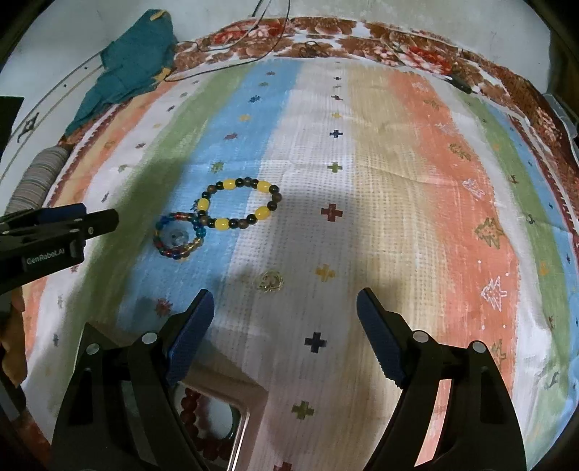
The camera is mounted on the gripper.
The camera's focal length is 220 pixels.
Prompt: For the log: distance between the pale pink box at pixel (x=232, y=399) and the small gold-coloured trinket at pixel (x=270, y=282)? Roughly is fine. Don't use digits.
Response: Four inches.

